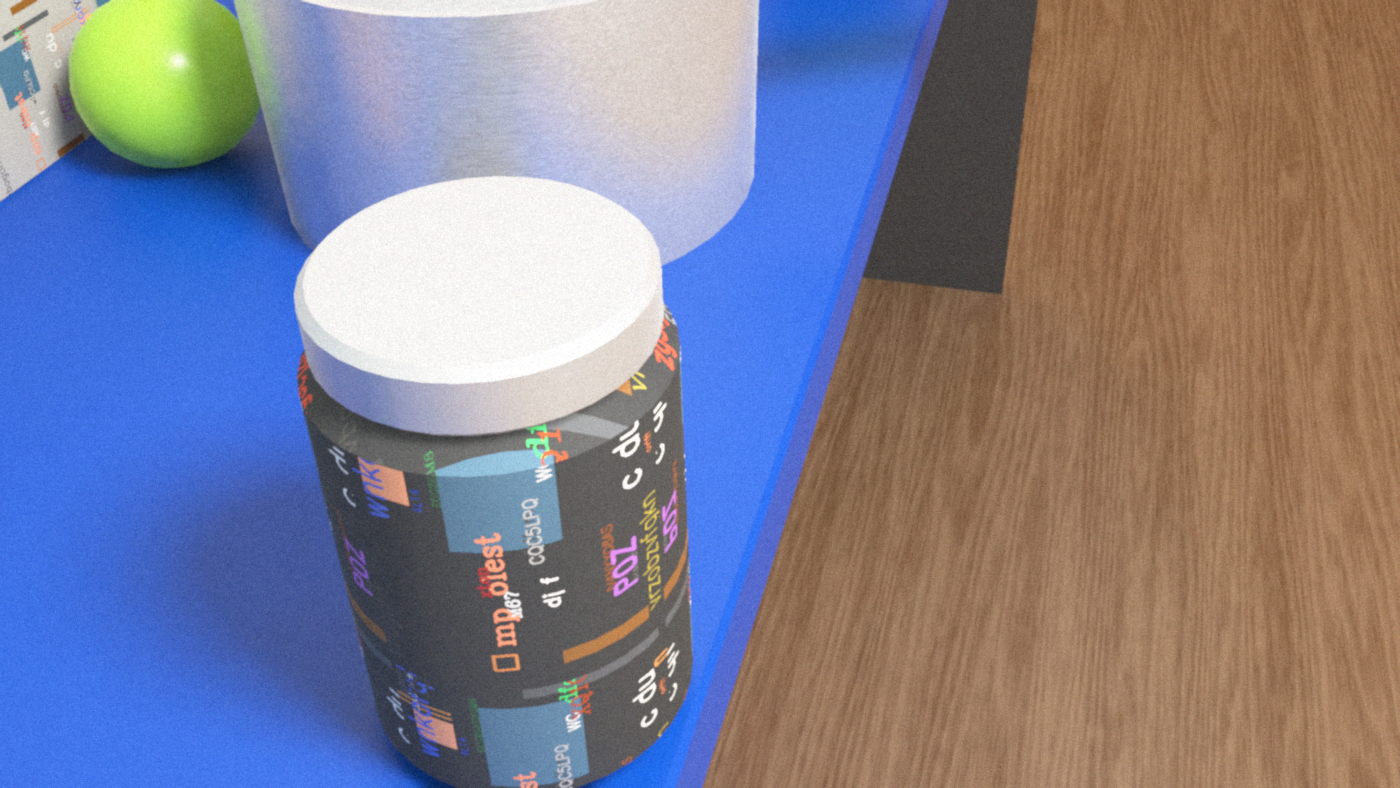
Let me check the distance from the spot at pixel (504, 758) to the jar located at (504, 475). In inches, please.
3 inches

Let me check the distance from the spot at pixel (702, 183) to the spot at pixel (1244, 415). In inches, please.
59 inches

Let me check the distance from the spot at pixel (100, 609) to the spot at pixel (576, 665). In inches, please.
6 inches

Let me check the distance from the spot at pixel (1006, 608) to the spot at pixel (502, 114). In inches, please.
49 inches

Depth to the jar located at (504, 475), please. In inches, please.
10 inches

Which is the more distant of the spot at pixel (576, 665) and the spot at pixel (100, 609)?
The spot at pixel (100, 609)

